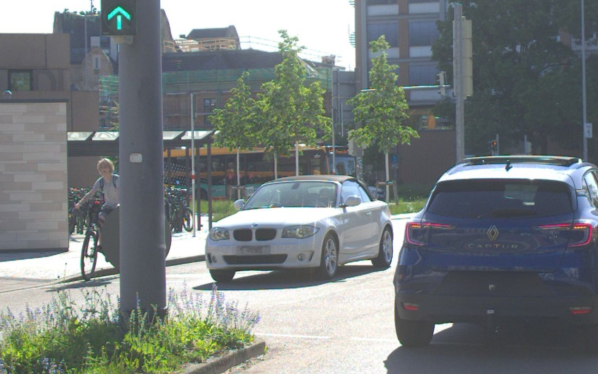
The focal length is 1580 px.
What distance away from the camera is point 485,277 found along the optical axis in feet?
39.8

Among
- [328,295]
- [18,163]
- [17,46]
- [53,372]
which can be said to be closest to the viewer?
[53,372]

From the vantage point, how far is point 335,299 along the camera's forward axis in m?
17.9

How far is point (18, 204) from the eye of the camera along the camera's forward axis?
30036 millimetres

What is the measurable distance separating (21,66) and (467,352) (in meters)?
56.8

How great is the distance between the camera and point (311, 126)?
164 feet

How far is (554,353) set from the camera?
1287cm

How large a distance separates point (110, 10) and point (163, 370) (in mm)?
2748

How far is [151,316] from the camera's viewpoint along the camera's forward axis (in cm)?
1134

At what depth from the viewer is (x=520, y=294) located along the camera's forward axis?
12143mm

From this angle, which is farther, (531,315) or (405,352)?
(405,352)

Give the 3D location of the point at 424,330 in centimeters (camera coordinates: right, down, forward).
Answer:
(102, 115, 1279)

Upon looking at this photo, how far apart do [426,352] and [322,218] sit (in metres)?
8.68

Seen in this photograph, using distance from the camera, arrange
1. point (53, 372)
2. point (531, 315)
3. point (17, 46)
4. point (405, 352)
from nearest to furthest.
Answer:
point (53, 372) < point (531, 315) < point (405, 352) < point (17, 46)

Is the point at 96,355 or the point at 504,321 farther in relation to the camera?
the point at 504,321

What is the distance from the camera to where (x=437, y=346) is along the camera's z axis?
13.3 m

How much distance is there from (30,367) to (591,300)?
4.28m

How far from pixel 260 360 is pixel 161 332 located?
0.96 metres

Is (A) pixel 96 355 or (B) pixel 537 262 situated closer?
(A) pixel 96 355

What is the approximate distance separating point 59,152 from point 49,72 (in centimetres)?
3840

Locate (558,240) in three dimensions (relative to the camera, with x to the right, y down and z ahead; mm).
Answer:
(1978, 407, 12020)

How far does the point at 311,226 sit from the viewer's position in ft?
69.5

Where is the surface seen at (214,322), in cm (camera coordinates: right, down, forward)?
(-67, 107, 1268)
